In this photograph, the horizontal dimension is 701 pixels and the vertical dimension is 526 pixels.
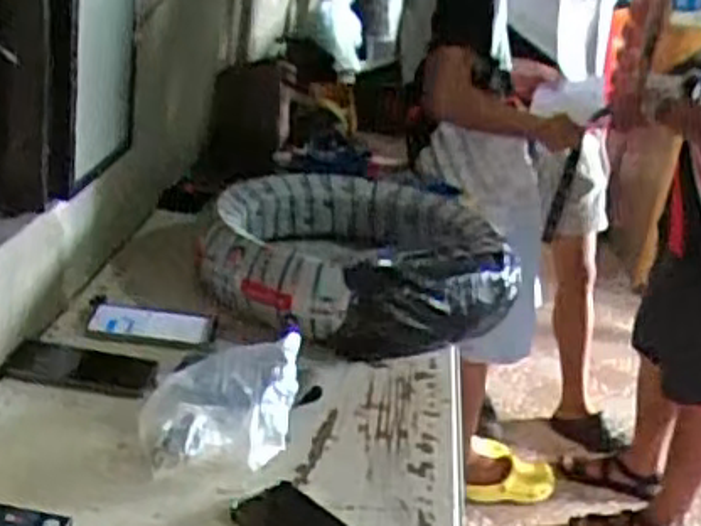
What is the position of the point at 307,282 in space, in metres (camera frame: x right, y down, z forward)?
(-0.057, 0.026, 1.246)

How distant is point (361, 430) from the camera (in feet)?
3.60

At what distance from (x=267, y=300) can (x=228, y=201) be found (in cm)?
22.9

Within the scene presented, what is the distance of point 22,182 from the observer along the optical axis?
1127 mm

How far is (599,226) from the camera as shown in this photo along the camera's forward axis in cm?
282.7

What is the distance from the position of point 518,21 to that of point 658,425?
1266 millimetres

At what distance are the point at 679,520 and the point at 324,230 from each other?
53.36 inches

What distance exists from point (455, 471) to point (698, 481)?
174.0 cm

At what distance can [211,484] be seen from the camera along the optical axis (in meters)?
0.97

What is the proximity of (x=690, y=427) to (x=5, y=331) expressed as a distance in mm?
2041

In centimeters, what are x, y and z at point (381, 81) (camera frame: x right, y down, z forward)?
(7.5, -43.6, 227.3)

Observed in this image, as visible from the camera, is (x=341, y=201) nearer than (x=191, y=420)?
No

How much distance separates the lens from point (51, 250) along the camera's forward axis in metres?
1.18

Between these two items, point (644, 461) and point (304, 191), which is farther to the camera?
point (644, 461)

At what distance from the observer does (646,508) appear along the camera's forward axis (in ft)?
8.08

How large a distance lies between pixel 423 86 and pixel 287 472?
112.5 centimetres

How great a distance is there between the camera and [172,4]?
5.129 ft

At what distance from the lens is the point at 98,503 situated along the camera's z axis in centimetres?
92.3

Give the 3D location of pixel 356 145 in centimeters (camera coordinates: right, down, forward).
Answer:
(1.6, -30.8, 248.4)

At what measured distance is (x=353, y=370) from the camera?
3.996ft

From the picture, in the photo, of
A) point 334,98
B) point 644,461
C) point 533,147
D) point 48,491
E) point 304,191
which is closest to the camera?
point 48,491

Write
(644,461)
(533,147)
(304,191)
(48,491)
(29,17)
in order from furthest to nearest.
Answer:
(644,461) → (533,147) → (304,191) → (29,17) → (48,491)

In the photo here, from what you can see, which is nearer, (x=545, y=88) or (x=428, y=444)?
(x=428, y=444)
